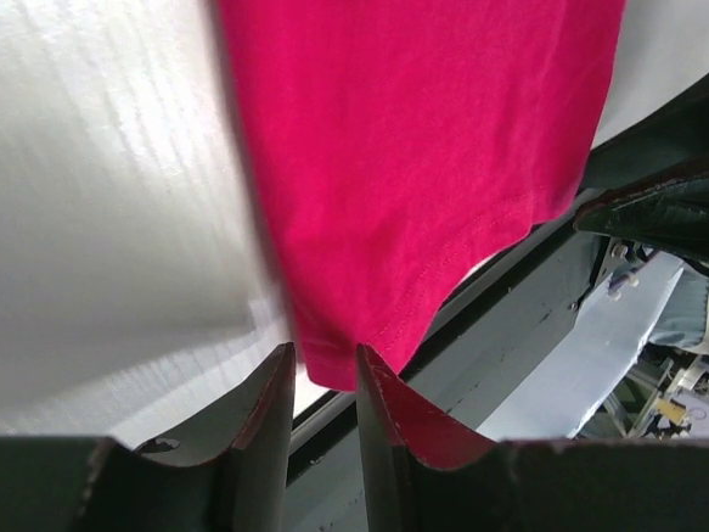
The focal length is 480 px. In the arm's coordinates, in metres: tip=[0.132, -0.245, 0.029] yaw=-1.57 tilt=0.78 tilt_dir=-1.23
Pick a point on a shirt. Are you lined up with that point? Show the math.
Shirt: pixel (423, 146)
Spot straight below the gripper: (307, 342)
Gap right in the picture ≈ 0.052 m
Gap up in the picture ≈ 0.051 m
Picture right, in the arm's axes = (cos(yaw), sin(yaw)) = (cos(-1.57), sin(-1.57)) = (0.001, -1.000)
Picture up, in the arm's axes = (-sin(yaw), cos(yaw)) = (1.000, 0.001)
Move = gap right * picture right + gap up * picture up = 0.052 * (0.001, -1.000) + 0.051 * (1.000, 0.001) = (0.051, -0.052) m
Goal = tip + move = (0.132, -0.245) + (0.051, -0.052) = (0.183, -0.297) m
Distance to move = sqrt(0.051^2 + (-0.052)^2) = 0.073 m
Lined up (within 0.02 m)? 0.073 >= 0.02, so no
